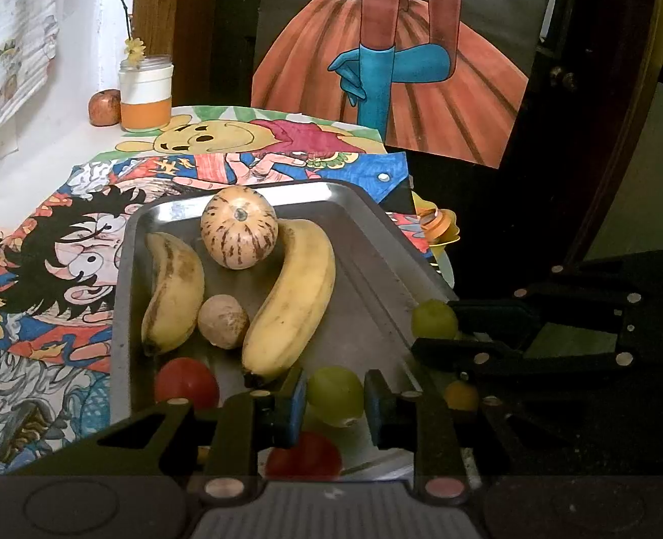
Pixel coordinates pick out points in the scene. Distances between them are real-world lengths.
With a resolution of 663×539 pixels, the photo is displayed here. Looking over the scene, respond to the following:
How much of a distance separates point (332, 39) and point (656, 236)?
0.73 m

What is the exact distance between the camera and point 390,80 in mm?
713

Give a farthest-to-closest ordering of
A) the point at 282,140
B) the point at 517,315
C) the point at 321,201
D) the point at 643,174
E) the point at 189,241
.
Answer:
the point at 643,174 > the point at 282,140 > the point at 321,201 > the point at 189,241 > the point at 517,315

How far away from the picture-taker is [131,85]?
0.42 meters

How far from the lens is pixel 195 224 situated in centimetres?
29.0

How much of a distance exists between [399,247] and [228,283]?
0.402 ft

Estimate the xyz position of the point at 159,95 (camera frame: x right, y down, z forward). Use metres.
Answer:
(-0.241, -0.248, 0.451)

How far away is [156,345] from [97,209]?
8.01 inches

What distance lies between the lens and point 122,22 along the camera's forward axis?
446 millimetres

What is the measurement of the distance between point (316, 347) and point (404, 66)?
69.4 centimetres

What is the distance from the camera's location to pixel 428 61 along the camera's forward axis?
2.236 feet

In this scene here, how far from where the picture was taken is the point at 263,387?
0.574 feet

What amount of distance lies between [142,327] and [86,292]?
79mm

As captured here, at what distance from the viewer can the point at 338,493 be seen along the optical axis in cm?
5.6

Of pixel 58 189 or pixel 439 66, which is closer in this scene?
pixel 58 189

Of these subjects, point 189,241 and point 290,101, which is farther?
point 290,101

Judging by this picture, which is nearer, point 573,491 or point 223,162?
point 573,491

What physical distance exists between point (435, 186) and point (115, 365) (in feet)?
2.71

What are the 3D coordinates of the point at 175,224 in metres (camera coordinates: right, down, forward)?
(-0.126, -0.037, 0.285)

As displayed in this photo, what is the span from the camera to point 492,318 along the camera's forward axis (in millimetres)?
182

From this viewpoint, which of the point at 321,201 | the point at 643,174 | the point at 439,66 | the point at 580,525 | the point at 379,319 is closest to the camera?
the point at 580,525

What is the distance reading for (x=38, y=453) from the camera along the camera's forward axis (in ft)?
0.39

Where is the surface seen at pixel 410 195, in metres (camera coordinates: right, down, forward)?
(0.075, -0.071, 0.351)
